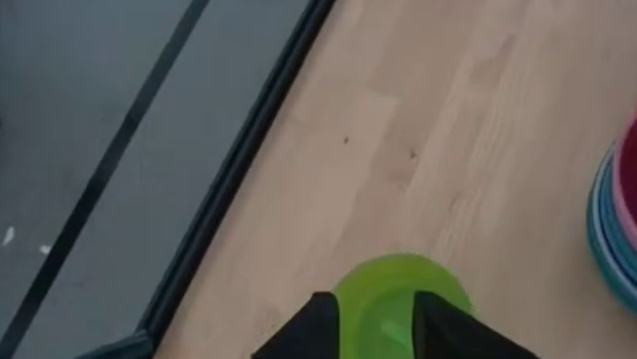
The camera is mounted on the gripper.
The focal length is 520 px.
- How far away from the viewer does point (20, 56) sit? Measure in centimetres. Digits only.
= 203.7
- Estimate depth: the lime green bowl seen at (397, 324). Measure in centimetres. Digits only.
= 43.2
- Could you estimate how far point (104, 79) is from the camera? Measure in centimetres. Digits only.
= 183.4
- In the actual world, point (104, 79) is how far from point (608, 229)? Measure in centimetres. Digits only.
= 180.9
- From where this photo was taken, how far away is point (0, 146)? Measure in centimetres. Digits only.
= 184.5
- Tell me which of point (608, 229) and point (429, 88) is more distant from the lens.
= point (429, 88)
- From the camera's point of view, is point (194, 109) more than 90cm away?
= yes
